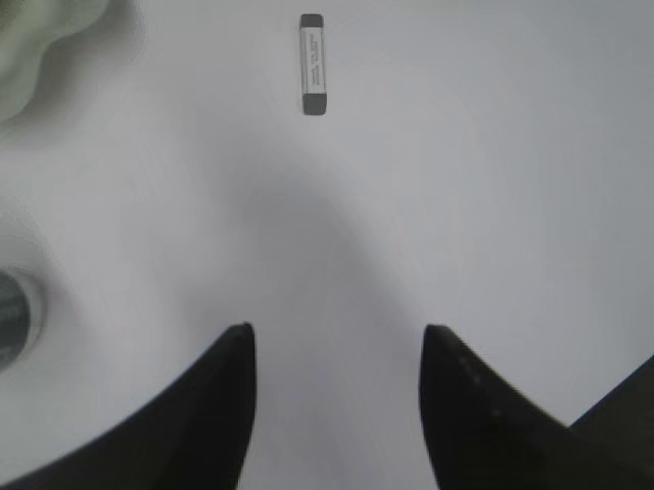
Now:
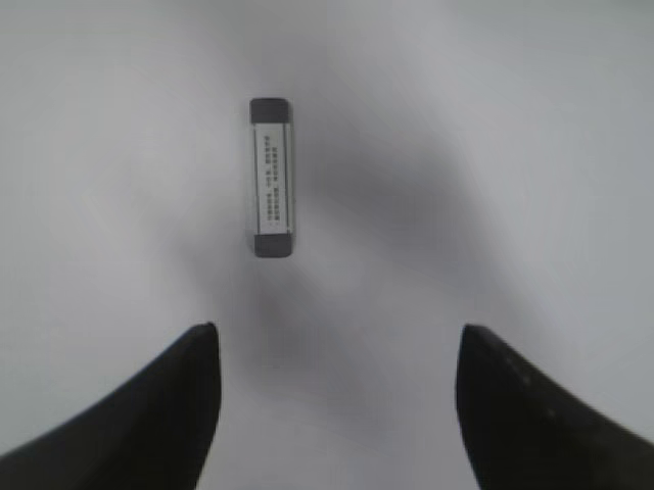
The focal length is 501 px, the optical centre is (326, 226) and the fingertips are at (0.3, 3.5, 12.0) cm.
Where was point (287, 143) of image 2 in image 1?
[323, 39]
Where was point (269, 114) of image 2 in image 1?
[312, 21]
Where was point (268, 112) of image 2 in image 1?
[312, 20]
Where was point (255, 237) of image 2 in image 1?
[305, 96]
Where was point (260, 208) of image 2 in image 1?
[308, 77]
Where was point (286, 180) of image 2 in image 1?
[323, 61]
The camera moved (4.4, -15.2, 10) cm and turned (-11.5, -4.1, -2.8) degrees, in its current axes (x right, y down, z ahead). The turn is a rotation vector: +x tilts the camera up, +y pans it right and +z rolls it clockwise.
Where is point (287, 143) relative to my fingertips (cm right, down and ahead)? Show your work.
Match in image 1: (323, 39)
Lens distortion: small
Without the rotation = (323, 39) rotated by (11.5, 4.1, 2.8) degrees = (373, -86)
Disparity in y = -86 - 143 = -229 px
Pixels from centre = -86 - 226 = -312 px
Depth = (focal length * move down - pixels from centre * move ahead) / disparity = (501 * (-15.2) - (-312) * 10) / (-229) = (-7615.2 - (-3120)) / (-229) = -4495.2 / (-229) = 19.6 cm
Right of the camera = (x - centre x) * depth / focal length = (287 - 326) * 19.6 / 501 = -1.5 cm
Down from the camera = (y - centre y) * depth / focal length = (143 - 226) * 19.6 / 501 = -3.2 cm
Offset = (right, down, depth) - fingertips = (-1.5, -3.2, 19.6) - (0.3, 3.5, 12.0) = (-1.8, -6.7, 7.6) cm
Between the fingers? no
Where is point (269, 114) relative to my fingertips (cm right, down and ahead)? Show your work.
Match in image 1: (312, 21)
Lens distortion: small
Without the rotation = (312, 21) rotated by (11.5, 4.1, 2.8) degrees = (362, -109)
Disparity in y = -109 - 114 = -223 px
Pixels from centre = -109 - 226 = -335 px
Depth = (focal length * move down - pixels from centre * move ahead) / disparity = (501 * (-15.2) - (-335) * 10) / (-223) = (-7615.2 - (-3350)) / (-223) = -4265.2 / (-223) = 19.1 cm
Right of the camera = (x - centre x) * depth / focal length = (269 - 326) * 19.1 / 501 = -2.2 cm
Down from the camera = (y - centre y) * depth / focal length = (114 - 226) * 19.1 / 501 = -4.3 cm
Offset = (right, down, depth) - fingertips = (-2.2, -4.3, 19.1) - (0.3, 3.5, 12.0) = (-2.5, -7.8, 7.1) cm
Between the fingers? no
